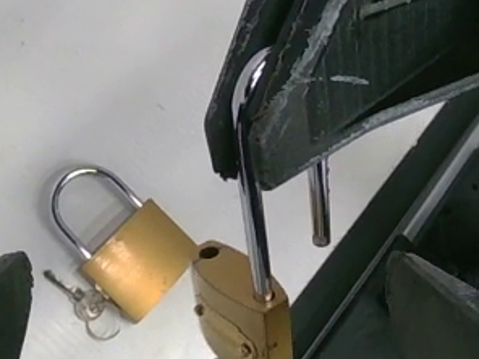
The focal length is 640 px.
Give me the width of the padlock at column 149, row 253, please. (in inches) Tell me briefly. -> The padlock at column 149, row 253 measures 2.5 in across.
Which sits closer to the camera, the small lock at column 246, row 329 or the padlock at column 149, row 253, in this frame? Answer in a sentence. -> From the camera's viewpoint, the closer of the small lock at column 246, row 329 and the padlock at column 149, row 253 is the small lock.
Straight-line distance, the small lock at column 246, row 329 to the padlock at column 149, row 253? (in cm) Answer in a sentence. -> A straight line from the small lock at column 246, row 329 to the padlock at column 149, row 253 would be 26.4 cm long.
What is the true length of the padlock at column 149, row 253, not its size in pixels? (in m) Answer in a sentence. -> The span of the padlock at column 149, row 253 along its longest direction is 0.097 m.
